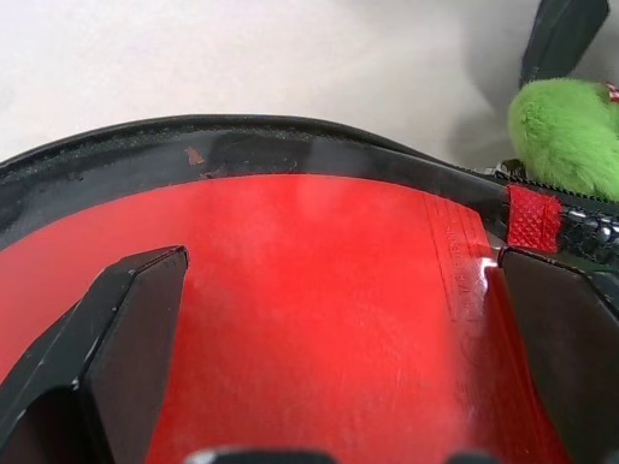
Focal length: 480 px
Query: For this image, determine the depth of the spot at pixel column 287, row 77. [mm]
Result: About 192 millimeters
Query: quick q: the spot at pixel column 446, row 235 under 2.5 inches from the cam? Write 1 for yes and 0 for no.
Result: 0
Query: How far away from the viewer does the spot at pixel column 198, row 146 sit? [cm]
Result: About 13.4 centimeters
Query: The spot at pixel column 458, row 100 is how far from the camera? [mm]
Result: About 179 millimeters
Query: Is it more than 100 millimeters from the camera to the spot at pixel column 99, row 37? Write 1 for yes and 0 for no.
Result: 1
